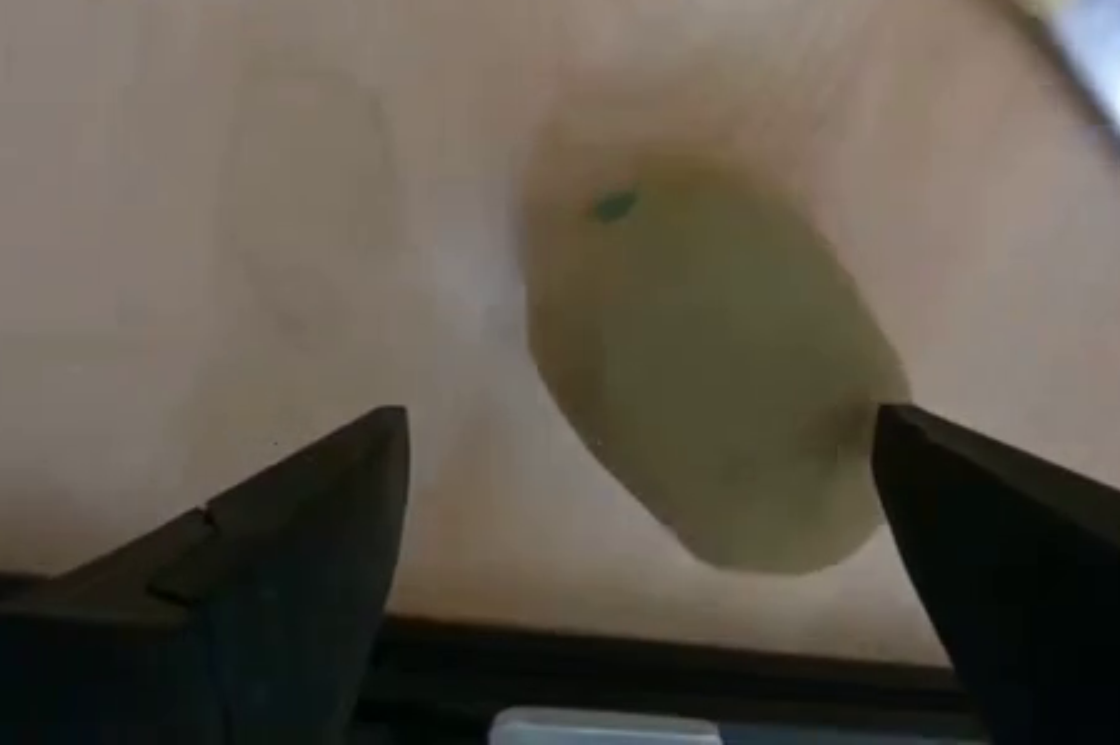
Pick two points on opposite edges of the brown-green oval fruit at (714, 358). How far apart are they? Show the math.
Physical span ≈ 6.9 cm
Edges: (608, 191), (842, 558)
Apparent span = √((842 - 608)² + (558 - 191)²) = 435 px
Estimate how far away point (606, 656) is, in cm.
17.5
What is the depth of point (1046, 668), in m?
0.074
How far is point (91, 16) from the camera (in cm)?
11.6
